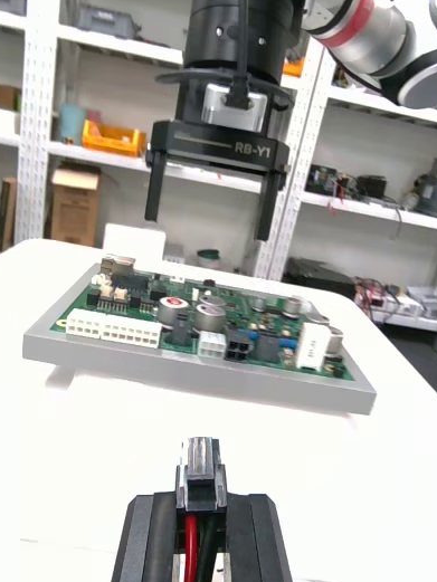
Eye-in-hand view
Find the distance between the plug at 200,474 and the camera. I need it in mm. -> about 103 millimeters
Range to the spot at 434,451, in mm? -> about 484 millimeters
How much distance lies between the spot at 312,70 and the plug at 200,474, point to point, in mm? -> about 2635 millimeters
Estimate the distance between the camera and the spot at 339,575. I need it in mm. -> about 301 millimeters
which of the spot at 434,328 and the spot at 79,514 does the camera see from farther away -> the spot at 434,328
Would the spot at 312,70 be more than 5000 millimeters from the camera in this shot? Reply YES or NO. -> NO
